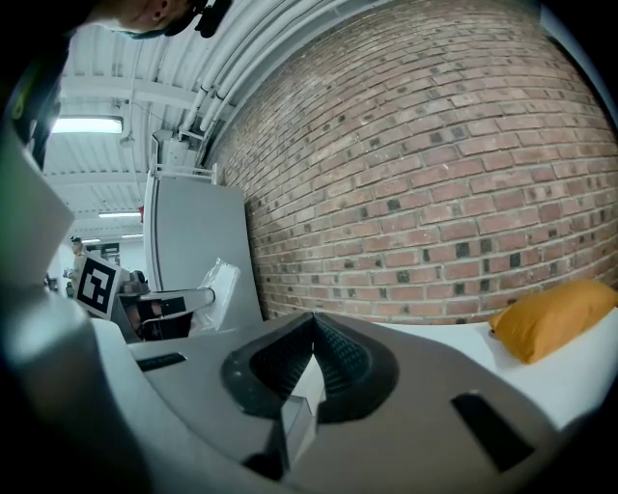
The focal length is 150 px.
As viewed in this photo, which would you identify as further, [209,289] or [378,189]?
[378,189]

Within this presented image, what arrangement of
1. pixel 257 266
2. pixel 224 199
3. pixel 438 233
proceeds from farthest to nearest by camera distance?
pixel 257 266 → pixel 224 199 → pixel 438 233

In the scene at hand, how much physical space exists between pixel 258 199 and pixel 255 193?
59mm

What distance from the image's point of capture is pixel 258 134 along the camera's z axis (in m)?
0.86

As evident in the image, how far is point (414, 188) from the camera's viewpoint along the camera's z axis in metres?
0.38

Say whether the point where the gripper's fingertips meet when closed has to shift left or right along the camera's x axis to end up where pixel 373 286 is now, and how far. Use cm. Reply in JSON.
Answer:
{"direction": "right", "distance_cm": 22.7}

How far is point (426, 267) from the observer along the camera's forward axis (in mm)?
379

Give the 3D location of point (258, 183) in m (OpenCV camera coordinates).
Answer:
(-0.344, -0.383, 0.872)

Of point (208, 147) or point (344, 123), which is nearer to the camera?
point (344, 123)

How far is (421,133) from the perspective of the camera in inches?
13.28

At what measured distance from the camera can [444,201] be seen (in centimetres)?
33.2

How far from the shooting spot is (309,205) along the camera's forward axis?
634 millimetres

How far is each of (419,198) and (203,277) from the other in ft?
3.11

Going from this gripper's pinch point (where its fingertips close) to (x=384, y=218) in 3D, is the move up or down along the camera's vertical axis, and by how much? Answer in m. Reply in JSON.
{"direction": "up", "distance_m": 0.135}

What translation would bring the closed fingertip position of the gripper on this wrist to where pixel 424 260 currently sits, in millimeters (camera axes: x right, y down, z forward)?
(352, -1, 276)

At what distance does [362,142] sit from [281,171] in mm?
443

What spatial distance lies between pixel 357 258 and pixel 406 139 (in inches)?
17.58

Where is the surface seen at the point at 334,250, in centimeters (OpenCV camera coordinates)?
(9.1, 2.9, 57.5)

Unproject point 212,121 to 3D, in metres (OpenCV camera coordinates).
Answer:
(-1.026, -1.271, 1.075)

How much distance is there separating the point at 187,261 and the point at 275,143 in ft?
2.61

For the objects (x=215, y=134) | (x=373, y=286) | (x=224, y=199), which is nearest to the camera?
(x=373, y=286)

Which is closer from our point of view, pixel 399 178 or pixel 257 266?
pixel 399 178

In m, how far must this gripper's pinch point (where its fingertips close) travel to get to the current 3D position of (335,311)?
0.55

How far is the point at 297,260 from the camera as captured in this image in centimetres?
70.3

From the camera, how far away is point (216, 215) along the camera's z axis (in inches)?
28.20

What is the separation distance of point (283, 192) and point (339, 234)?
38.8 centimetres

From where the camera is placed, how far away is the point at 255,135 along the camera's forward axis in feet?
2.90
